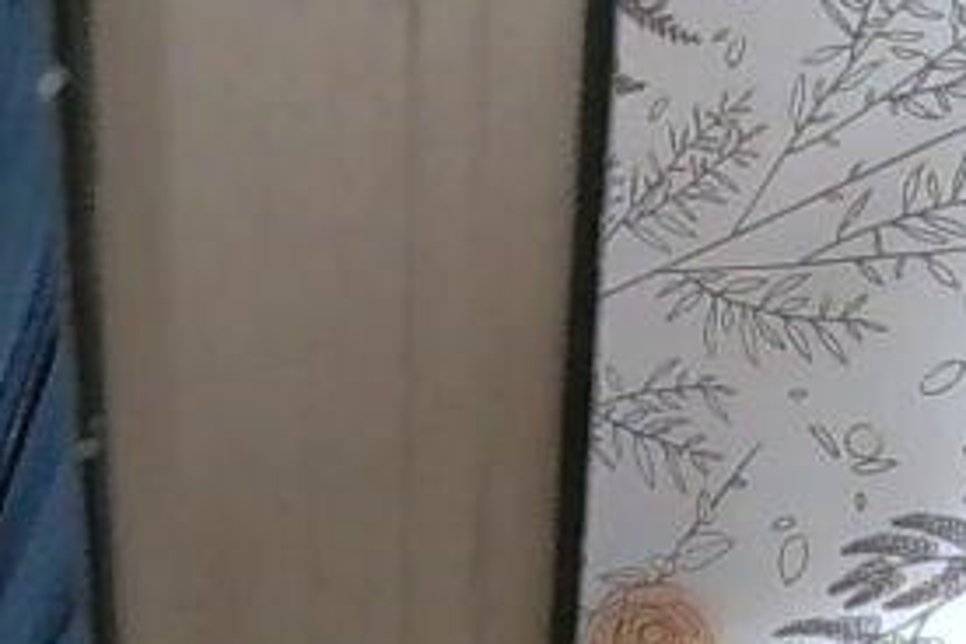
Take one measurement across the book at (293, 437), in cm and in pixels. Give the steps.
Real size ≈ 1.8 cm
Endpoints: (85, 437), (579, 437)
Apparent size = 579 − 85 = 494 px
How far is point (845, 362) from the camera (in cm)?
23.1
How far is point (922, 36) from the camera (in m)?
0.222
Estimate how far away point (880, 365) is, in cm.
22.7
